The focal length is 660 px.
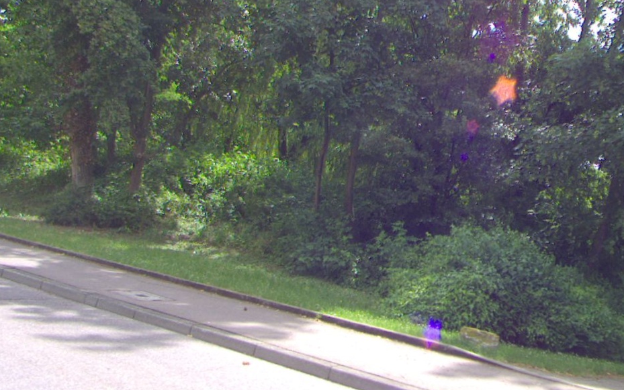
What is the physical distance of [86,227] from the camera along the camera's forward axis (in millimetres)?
18232

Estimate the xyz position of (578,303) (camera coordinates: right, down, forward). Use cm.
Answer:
(450, 176, 1059)

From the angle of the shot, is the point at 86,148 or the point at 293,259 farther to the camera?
the point at 86,148

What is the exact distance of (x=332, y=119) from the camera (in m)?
16.7

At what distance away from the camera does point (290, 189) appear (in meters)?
21.4

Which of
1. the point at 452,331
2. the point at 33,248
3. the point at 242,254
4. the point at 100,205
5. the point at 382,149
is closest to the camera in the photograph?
the point at 452,331

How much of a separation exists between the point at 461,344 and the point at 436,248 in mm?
6363

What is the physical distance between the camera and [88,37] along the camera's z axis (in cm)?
1863

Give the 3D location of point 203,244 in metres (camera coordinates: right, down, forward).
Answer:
(-2.68, 1.23, 17.84)

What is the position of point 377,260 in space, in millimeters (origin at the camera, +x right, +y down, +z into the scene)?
(1534, 1467, 15326)

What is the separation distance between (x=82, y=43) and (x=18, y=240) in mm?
6126

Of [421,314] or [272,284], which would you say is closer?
[421,314]

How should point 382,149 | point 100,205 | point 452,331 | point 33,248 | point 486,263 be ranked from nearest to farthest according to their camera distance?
1. point 452,331
2. point 486,263
3. point 33,248
4. point 382,149
5. point 100,205

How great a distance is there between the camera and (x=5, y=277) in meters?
10.3

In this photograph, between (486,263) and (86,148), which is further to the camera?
(86,148)

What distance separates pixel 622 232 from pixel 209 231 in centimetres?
1069

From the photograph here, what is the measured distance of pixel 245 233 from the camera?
60.4 ft

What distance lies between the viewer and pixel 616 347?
10.7 meters

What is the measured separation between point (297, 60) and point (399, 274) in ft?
20.9

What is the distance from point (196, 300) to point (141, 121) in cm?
1049

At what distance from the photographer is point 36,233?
50.9 ft

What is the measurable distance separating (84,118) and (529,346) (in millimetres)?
13406

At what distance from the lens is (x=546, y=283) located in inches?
396
